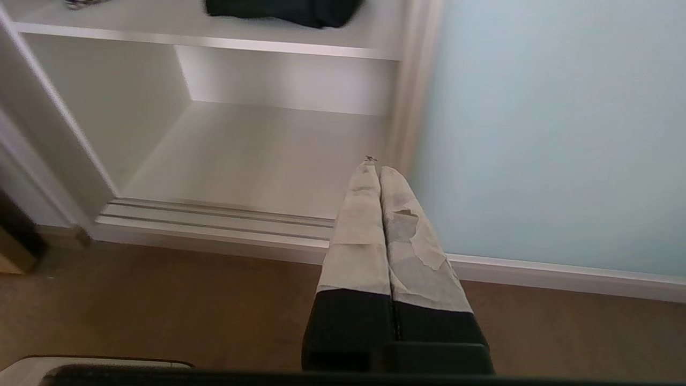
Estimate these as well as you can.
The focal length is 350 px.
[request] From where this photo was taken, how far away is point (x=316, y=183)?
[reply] 97.0 cm.
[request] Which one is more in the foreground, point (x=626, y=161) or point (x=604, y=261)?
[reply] Point (x=626, y=161).
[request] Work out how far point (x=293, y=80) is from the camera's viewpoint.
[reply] 113.3 cm.
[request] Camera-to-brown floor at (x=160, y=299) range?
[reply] 81.5 cm.
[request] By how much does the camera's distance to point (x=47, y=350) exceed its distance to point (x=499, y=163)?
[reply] 11.8 cm.
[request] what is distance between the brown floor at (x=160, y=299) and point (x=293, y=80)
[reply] 74.7 cm.
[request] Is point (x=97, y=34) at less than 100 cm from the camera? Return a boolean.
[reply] True
